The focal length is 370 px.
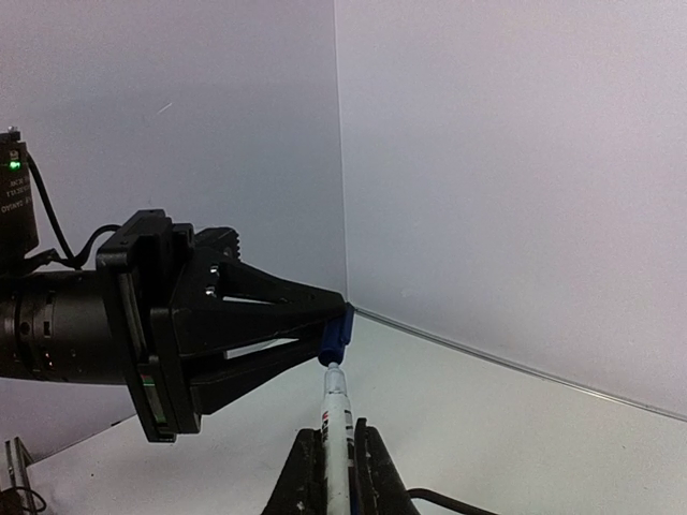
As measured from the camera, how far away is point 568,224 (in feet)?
1.63

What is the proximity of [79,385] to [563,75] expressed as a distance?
0.86 m

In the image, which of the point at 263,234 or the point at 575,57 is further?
the point at 263,234

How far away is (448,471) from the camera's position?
0.40m

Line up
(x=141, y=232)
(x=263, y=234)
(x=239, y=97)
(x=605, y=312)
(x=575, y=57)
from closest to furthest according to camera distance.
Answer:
(x=141, y=232) → (x=575, y=57) → (x=605, y=312) → (x=239, y=97) → (x=263, y=234)

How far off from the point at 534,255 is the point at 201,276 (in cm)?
55.3

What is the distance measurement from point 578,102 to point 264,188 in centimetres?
54.4

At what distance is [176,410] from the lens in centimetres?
14.2

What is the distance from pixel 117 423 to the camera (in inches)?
19.89

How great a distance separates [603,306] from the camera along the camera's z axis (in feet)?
1.58

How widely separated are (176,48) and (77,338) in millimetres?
509

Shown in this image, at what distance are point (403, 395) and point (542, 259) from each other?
1.041 feet

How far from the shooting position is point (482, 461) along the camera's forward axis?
0.41 metres

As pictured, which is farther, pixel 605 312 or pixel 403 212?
pixel 403 212

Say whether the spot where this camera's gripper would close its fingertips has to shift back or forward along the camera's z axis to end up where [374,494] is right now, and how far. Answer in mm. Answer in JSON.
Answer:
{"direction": "back", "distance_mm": 27}

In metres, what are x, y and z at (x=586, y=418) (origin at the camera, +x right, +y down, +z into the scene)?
(0.383, 0.241, 0.440)

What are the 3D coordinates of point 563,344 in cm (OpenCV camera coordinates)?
(39.4, 14.5, 54.8)

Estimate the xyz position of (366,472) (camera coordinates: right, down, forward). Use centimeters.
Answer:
(0.7, 4.7, 7.4)

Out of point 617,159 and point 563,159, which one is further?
point 563,159

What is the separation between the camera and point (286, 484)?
0.223 ft

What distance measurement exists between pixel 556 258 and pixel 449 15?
1.457ft

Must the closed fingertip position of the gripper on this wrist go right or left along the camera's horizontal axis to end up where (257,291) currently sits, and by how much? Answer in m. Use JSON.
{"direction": "left", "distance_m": 0.041}

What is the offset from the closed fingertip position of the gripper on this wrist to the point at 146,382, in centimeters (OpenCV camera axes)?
(-8.0, -0.1, 4.0)

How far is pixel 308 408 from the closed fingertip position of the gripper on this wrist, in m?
0.48

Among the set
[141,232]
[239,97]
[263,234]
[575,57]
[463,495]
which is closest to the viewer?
[141,232]

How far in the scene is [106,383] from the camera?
0.461 feet

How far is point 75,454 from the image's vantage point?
406mm
